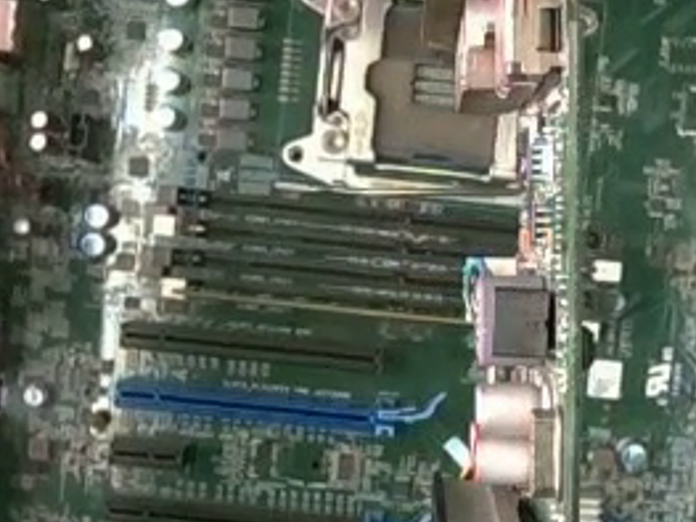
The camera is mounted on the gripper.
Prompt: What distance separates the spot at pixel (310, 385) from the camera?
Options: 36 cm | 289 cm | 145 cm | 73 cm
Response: 36 cm

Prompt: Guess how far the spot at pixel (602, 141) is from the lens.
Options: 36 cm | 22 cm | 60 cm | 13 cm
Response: 36 cm

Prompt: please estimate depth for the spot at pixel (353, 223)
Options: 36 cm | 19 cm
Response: 36 cm

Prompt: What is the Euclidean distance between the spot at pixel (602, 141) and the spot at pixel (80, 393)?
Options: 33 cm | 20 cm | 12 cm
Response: 20 cm

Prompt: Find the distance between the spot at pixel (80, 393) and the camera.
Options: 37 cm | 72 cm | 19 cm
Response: 37 cm

